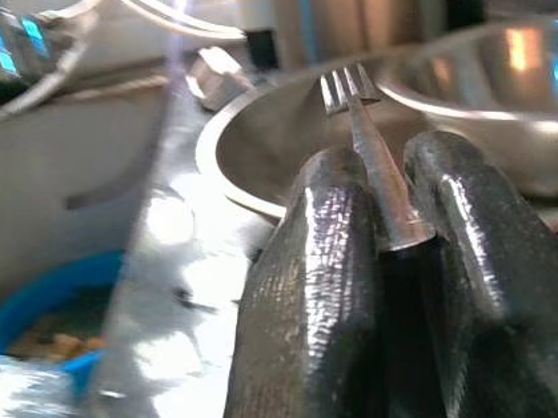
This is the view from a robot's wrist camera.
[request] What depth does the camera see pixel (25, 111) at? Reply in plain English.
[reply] Estimated at 19.1 inches.
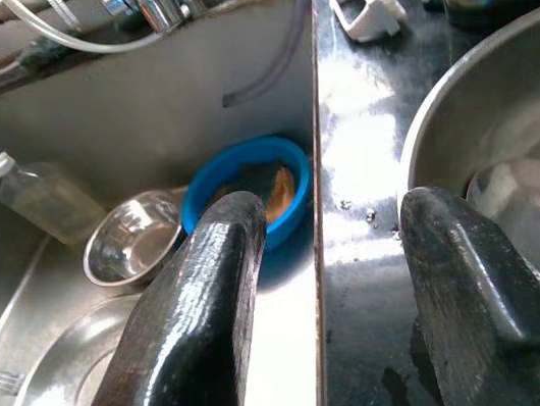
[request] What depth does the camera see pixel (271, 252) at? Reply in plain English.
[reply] Estimated at 17.9 inches.
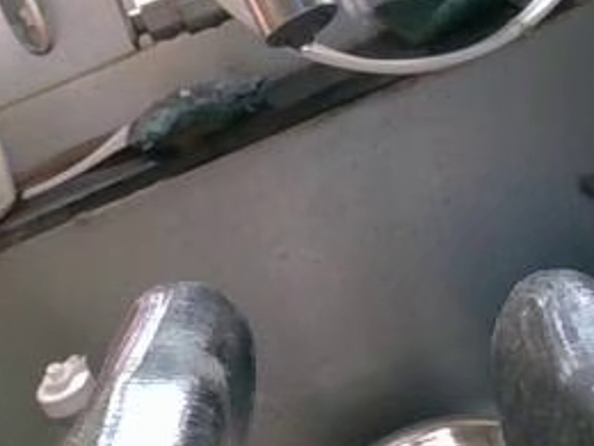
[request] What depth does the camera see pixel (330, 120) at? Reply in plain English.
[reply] Estimated at 18.6 inches.
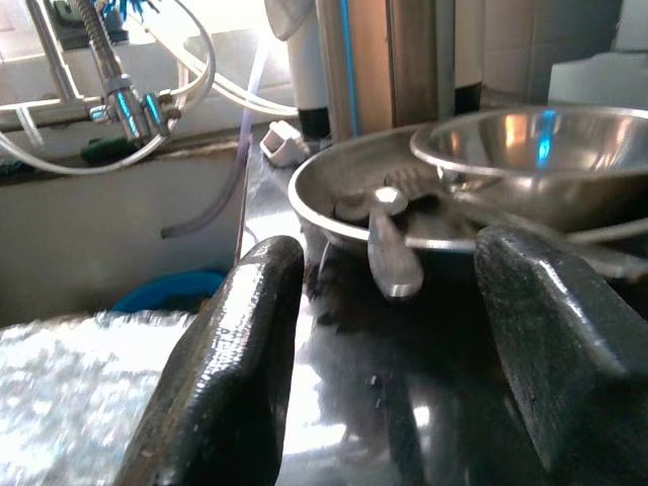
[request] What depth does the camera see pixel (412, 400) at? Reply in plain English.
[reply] Estimated at 5.1 inches.
